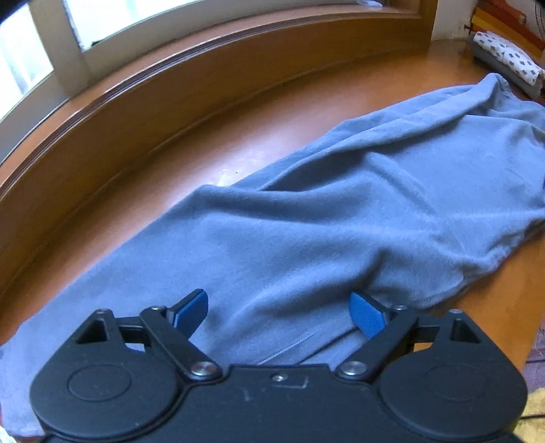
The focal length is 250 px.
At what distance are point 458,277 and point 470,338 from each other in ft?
0.266

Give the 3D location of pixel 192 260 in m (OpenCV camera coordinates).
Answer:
(-0.051, 0.020, 0.149)

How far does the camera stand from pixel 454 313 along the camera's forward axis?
74mm

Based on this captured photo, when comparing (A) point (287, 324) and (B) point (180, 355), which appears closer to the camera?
(B) point (180, 355)

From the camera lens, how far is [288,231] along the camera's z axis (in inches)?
5.77

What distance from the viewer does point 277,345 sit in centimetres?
12.7

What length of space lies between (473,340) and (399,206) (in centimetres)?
11.0

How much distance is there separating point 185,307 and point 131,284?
71 mm

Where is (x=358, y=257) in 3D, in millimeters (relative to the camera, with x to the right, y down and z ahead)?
(46, 16, 136)

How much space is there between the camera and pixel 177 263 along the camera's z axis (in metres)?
0.149

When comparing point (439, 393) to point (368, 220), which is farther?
point (368, 220)

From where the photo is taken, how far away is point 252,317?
0.431ft

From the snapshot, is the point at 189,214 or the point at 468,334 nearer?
the point at 468,334

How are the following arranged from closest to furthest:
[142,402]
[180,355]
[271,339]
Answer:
[142,402] < [180,355] < [271,339]

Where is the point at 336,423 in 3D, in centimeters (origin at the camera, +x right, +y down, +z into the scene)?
(1.1, 3.7, 3.6)

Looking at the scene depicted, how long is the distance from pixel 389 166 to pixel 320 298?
10.4 centimetres

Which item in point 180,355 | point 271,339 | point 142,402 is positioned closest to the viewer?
point 142,402

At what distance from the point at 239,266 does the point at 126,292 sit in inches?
3.11

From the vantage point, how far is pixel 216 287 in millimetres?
142

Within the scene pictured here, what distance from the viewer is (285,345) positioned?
4.99 inches

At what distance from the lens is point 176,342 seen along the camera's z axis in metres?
0.065

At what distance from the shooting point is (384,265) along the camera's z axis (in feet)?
0.446

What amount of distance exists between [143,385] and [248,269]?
0.339 feet
